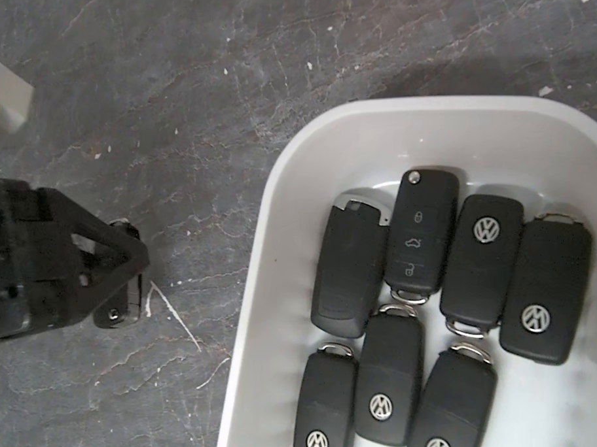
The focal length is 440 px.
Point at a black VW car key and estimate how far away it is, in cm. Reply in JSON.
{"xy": [427, 196], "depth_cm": 23.8}
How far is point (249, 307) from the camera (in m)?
0.216
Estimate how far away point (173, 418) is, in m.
0.307
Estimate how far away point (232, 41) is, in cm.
33.2
